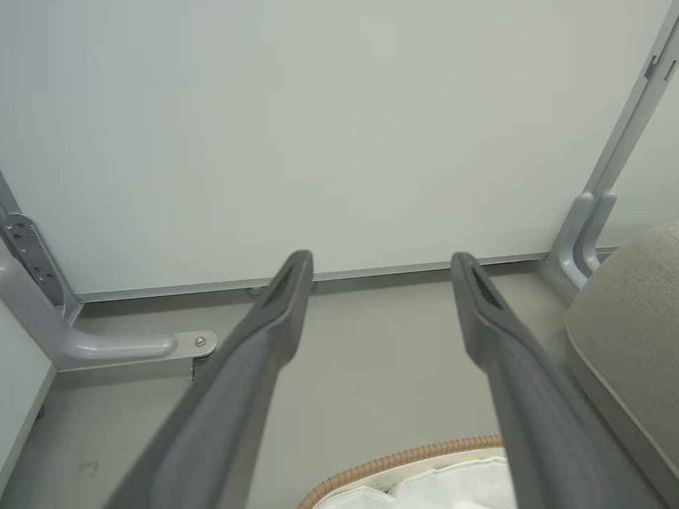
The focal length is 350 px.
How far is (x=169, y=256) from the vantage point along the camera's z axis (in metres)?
0.570

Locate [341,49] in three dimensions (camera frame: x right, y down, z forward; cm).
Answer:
(0.3, -25.9, 42.5)

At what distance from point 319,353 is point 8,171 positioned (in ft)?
1.639

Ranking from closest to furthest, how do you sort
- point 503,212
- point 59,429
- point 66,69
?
point 66,69, point 59,429, point 503,212

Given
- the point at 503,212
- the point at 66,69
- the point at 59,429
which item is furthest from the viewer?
the point at 503,212

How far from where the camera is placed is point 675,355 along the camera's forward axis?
354 millimetres

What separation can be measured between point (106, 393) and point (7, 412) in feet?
0.506

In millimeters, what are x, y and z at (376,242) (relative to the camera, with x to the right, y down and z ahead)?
(70, -23, 631)

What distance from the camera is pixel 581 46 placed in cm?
46.8

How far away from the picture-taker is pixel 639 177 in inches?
25.68

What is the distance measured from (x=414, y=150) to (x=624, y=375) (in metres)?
0.430

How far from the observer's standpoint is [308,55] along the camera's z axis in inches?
16.68

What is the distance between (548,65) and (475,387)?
1.730ft

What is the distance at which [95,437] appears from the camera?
19.55 inches

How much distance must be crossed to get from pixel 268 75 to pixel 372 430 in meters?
0.510

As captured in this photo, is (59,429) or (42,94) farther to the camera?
(59,429)

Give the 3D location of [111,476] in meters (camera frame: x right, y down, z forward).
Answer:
(-0.292, 0.285, 0.460)

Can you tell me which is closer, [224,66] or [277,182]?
[224,66]

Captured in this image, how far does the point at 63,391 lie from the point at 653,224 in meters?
1.221

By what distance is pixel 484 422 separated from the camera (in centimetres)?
52.0

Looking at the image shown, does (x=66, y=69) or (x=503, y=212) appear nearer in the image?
(x=66, y=69)

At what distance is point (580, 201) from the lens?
2.138 feet

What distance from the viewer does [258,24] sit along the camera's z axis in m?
0.394
